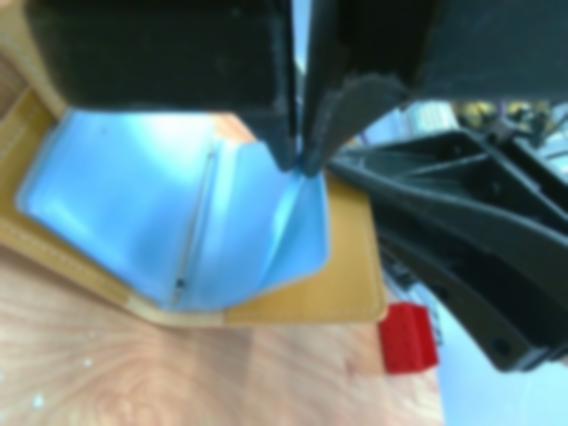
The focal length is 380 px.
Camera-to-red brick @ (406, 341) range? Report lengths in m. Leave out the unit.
0.351
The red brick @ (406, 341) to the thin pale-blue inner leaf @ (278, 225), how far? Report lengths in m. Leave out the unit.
0.266
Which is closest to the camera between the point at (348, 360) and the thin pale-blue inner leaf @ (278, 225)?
thin pale-blue inner leaf @ (278, 225)
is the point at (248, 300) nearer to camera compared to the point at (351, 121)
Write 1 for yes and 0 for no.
0
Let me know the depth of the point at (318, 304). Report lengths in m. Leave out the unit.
0.139
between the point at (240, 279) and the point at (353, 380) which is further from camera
point at (353, 380)
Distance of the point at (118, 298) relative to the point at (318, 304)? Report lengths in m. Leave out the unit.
0.069
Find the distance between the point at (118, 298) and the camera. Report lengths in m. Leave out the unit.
0.126
